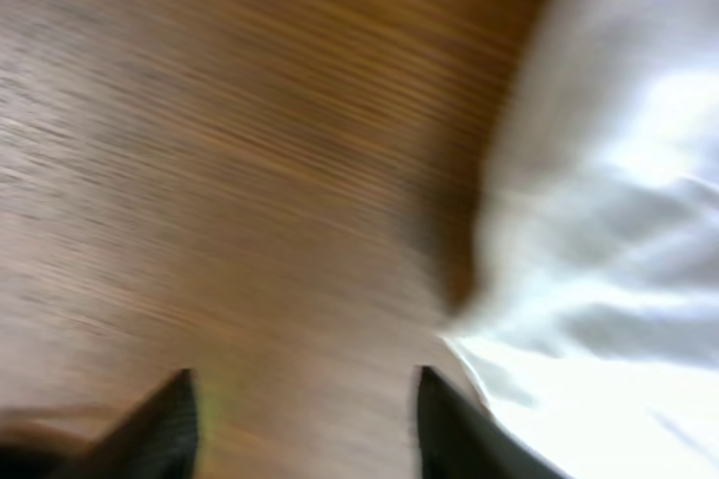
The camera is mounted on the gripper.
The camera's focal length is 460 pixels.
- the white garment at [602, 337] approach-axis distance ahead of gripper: 0.03 m
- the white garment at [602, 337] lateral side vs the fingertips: right
